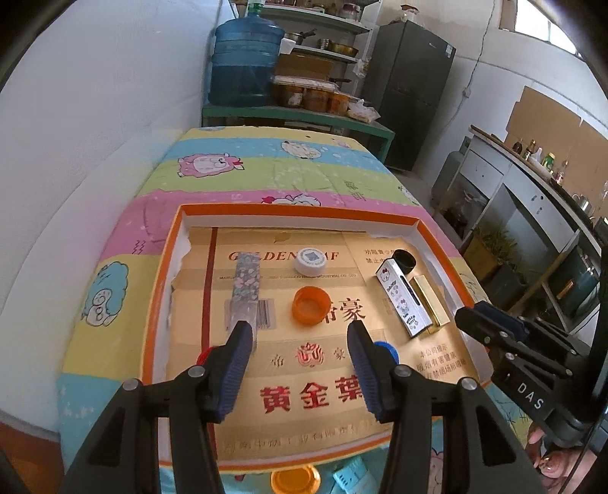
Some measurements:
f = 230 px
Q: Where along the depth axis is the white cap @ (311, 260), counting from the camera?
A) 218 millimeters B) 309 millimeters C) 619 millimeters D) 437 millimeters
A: A
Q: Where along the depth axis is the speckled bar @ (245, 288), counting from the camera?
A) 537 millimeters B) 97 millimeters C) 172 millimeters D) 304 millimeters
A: C
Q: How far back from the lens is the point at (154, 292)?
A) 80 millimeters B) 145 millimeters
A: B
